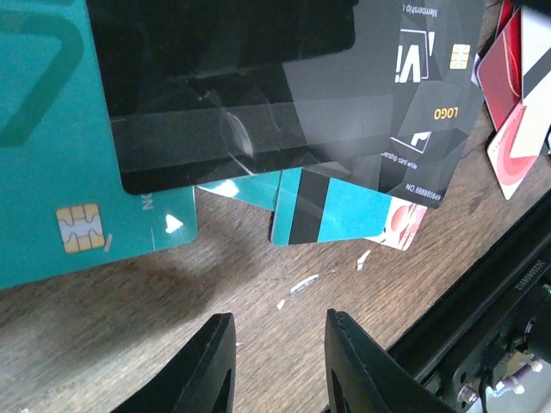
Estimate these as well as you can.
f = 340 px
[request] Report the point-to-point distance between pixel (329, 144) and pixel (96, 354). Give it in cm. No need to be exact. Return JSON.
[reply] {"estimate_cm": 9}
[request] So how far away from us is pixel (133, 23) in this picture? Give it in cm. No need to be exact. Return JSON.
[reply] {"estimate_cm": 7}
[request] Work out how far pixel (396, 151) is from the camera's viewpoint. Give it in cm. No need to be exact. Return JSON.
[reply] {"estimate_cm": 13}
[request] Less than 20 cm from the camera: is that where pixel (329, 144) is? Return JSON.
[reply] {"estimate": true}
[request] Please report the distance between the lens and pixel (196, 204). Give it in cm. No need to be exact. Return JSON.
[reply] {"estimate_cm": 9}
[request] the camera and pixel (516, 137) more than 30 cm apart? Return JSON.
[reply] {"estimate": false}
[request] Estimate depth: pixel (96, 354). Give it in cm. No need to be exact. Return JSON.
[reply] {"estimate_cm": 9}
